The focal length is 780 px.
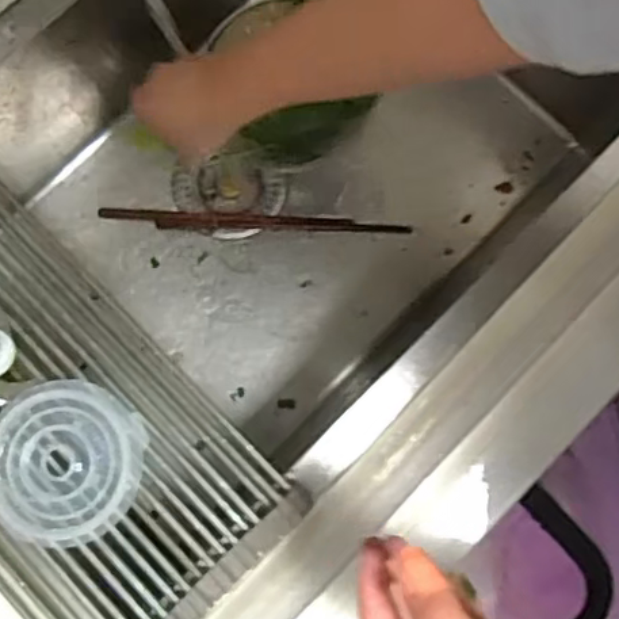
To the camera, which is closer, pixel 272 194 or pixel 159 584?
pixel 159 584

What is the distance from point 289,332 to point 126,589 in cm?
28.9

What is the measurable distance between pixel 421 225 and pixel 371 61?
1.062 feet

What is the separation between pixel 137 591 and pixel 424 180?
443 mm

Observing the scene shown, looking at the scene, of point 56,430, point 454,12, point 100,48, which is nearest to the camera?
point 454,12

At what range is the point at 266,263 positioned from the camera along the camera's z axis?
29.17 inches

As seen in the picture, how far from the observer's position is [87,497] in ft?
1.637

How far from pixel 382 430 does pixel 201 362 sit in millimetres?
252

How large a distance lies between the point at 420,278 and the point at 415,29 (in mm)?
354

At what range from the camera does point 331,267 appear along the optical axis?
741mm

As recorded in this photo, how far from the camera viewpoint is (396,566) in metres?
0.356

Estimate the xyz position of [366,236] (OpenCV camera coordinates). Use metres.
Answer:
(0.053, -0.072, 0.744)

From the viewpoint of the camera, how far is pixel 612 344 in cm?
53.4

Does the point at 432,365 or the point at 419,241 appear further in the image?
the point at 419,241

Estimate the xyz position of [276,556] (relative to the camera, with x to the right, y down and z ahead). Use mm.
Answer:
(-21, 150, 505)

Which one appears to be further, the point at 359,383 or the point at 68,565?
the point at 359,383

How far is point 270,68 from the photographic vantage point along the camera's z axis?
1.564 feet

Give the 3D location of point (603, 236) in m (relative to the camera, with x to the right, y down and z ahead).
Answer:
(0.196, -0.051, 0.535)

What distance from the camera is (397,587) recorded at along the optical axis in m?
0.354

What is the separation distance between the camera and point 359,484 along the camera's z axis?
0.517 meters

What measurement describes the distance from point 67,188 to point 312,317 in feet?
0.868

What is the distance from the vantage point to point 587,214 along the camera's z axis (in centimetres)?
54.1

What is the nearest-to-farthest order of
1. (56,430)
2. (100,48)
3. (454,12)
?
1. (454,12)
2. (56,430)
3. (100,48)
